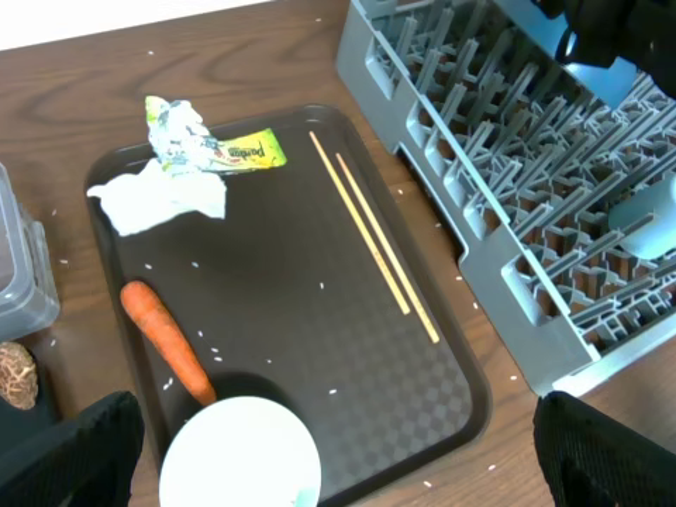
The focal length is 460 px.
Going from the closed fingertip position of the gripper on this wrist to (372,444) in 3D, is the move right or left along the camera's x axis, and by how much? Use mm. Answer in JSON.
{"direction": "right", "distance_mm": 31}

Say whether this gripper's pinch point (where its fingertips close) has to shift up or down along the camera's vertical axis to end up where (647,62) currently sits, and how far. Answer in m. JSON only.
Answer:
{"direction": "up", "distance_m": 0.140}

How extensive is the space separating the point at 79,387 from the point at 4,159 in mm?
259

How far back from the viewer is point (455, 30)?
596 mm

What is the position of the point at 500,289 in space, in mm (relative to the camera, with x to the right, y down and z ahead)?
(161, 35, 450)

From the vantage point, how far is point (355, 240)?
1.614 feet

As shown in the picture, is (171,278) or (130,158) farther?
(130,158)

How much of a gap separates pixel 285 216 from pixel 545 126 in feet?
1.130

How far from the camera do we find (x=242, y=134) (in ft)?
1.730

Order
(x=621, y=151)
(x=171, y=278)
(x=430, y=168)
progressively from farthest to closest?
(x=621, y=151), (x=430, y=168), (x=171, y=278)

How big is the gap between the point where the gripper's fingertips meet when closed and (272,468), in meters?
0.321

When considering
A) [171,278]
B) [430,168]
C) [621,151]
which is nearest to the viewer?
[171,278]

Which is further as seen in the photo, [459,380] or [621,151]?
[621,151]

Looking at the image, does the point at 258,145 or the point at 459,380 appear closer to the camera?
the point at 459,380

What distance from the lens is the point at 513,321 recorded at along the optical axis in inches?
17.69

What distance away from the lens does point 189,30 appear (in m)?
0.585

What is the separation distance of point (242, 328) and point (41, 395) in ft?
0.576

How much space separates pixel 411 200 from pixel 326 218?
10.6cm

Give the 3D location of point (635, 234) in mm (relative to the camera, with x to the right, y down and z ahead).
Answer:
(325, -21, 493)

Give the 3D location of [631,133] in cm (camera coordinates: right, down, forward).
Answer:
(37.6, -15.4, 57.8)

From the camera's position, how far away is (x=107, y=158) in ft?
1.597

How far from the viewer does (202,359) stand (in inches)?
16.51

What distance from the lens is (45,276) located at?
0.404 meters

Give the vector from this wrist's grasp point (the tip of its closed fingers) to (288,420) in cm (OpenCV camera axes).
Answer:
(-4.0, 10.0, 27.3)

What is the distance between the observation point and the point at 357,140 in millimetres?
540

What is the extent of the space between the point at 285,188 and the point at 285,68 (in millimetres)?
182

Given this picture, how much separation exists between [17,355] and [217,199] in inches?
8.83
